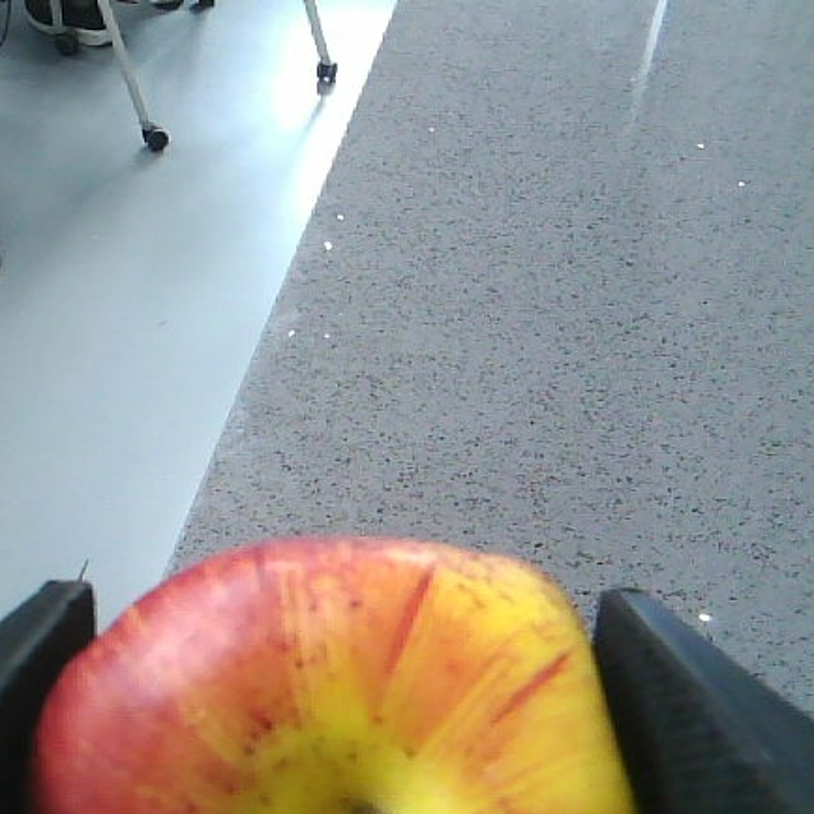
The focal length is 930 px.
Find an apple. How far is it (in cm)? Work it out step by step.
Pixel: (344, 751)
Endpoints: (42, 719), (608, 719)
Span in pixels = 608 - 42 = 566 px
Actual span: about 5.8 cm
Distance from the camera = focal length * actual span / span in pixels = 930 * 5.8 / 566 = 9.5 cm
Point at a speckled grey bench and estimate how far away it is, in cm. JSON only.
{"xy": [653, 284], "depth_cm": 61.0}
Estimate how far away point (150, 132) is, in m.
2.186
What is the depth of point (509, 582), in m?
0.103
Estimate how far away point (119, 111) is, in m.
2.305
